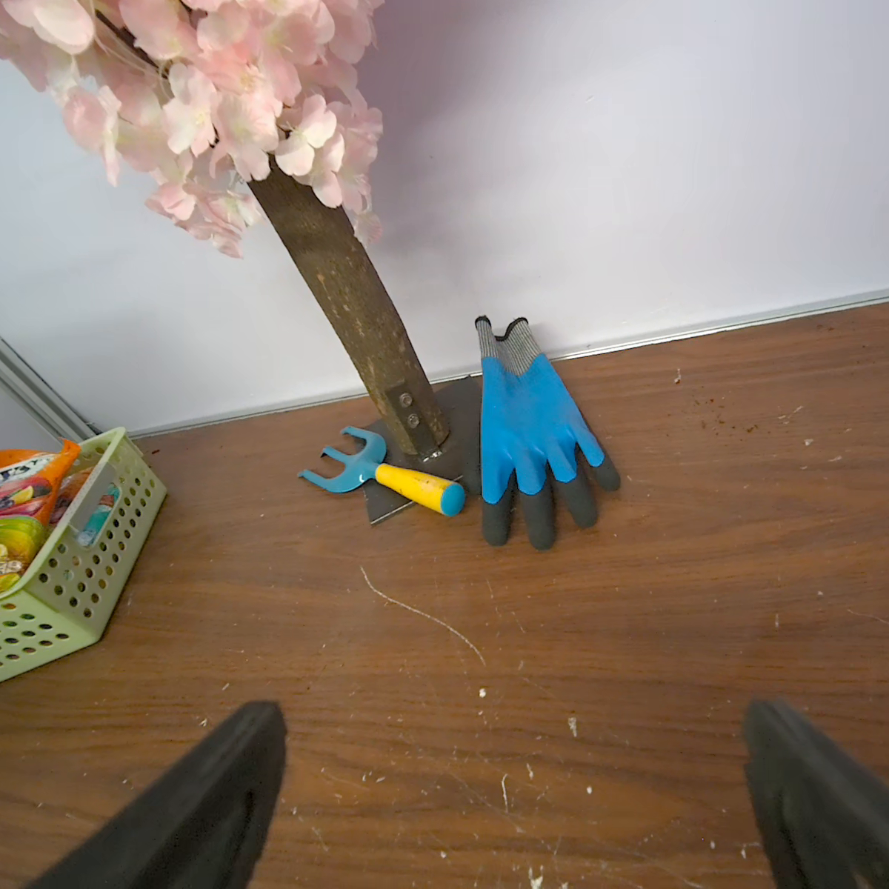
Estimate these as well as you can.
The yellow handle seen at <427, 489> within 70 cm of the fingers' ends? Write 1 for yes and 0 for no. 1
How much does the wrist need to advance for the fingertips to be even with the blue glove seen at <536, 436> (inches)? That'd be 12.4 in.
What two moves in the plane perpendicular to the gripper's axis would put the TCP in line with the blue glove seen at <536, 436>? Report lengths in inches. It's 1.4 in to the right and 3.6 in down in the gripper's frame.
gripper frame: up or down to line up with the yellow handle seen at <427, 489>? The gripper should go down.
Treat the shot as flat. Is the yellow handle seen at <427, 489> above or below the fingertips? In the shot, the yellow handle seen at <427, 489> is above the fingertips.
